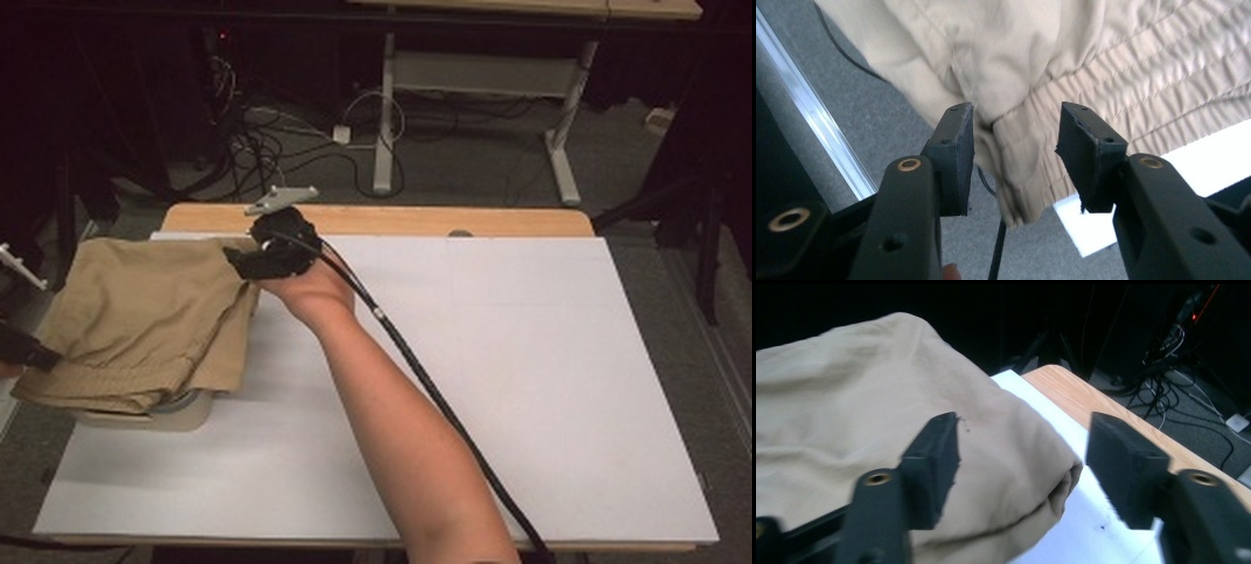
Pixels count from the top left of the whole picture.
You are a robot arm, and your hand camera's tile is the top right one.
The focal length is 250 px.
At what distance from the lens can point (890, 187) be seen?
0.06m

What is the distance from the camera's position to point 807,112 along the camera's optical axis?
0.88 metres

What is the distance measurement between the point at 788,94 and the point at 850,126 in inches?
9.30

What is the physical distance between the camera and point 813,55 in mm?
849

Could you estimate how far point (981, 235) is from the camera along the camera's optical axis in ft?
3.16

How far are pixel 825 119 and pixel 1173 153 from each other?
1.03m

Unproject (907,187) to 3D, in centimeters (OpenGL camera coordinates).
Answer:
(-2.5, -1.2, -6.5)

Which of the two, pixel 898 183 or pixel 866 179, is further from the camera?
pixel 866 179

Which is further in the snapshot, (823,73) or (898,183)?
(823,73)

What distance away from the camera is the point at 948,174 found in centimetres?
7.8

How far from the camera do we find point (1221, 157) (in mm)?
225

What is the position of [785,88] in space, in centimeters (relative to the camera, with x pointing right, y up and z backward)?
(-75.3, 17.7, -86.8)

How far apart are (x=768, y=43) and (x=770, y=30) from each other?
4.3 centimetres

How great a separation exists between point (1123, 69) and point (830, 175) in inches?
40.81

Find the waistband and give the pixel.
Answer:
(1019, 175)

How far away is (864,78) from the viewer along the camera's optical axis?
2.794 feet

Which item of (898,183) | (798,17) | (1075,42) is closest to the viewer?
(898,183)

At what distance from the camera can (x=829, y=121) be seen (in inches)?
34.92
